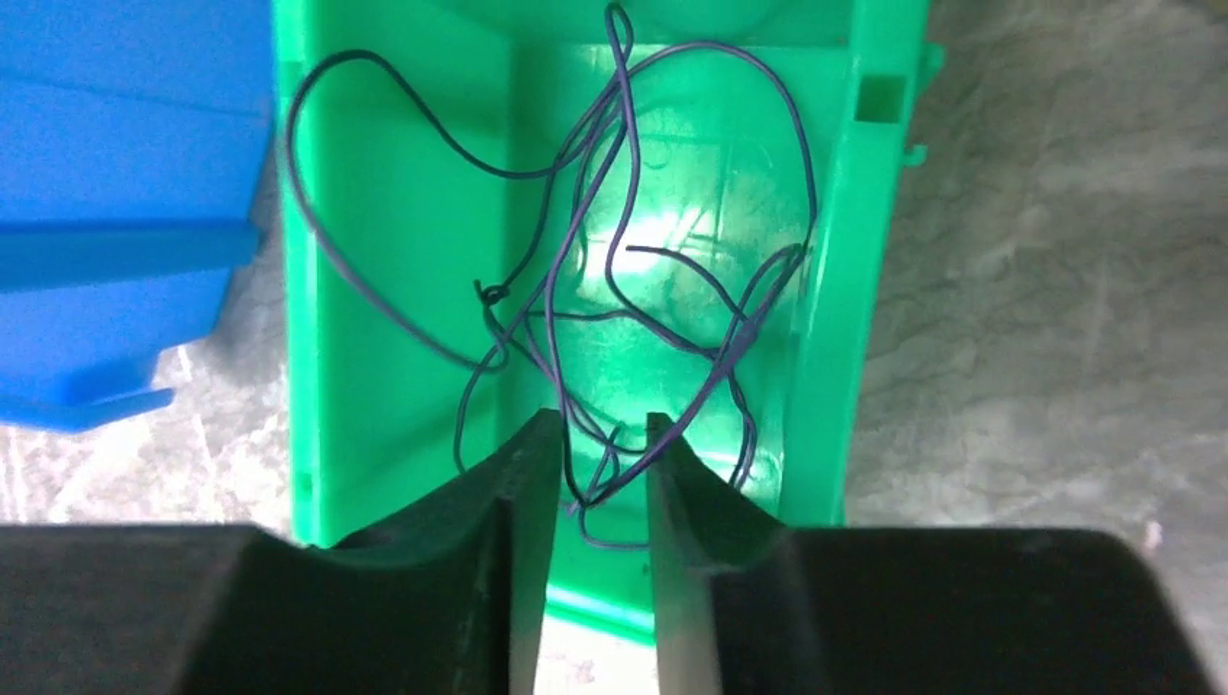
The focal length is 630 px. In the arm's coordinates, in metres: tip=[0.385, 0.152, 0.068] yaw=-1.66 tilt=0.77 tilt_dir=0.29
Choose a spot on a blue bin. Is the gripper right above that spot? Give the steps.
Blue bin: at (133, 76)
Spot straight below the gripper: (659, 380)
Offset right in the image ≈ -0.132 m
Offset up in the image ≈ 0.088 m
Image right, in the arm's axes = (cos(yaw), sin(yaw)) = (cos(-1.66), sin(-1.66)) = (-0.089, -0.996)
Image up, in the arm's axes = (-sin(yaw), cos(yaw)) = (0.996, -0.089)
Move = offset right × image right + offset up × image up = -0.132 × (-0.089, -0.996) + 0.088 × (0.996, -0.089) = (0.099, 0.124) m
Goal = tip + move = (0.385, 0.152) + (0.099, 0.124) = (0.484, 0.276) m
Length of the move = √(0.099² + 0.124²) = 0.159 m
Lined up (within 0.02 m)? 0.159 ≥ 0.02, so no
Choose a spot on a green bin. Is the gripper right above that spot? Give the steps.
Green bin: at (504, 64)
Spot straight below the gripper: (659, 380)
Offset right in the image ≈ -0.042 m
Offset up in the image ≈ 0.093 m
Image right, in the arm's axes = (cos(yaw), sin(yaw)) = (cos(-1.66), sin(-1.66)) = (-0.089, -0.996)
Image up, in the arm's axes = (-sin(yaw), cos(yaw)) = (0.996, -0.089)
Move = offset right × image right + offset up × image up = -0.042 × (-0.089, -0.996) + 0.093 × (0.996, -0.089) = (0.096, 0.034) m
Goal = tip + move = (0.385, 0.152) + (0.096, 0.034) = (0.481, 0.186) m
Length of the move = √(0.096² + 0.034²) = 0.102 m
Lined up (within 0.02 m)? 0.102 ≥ 0.02, so no
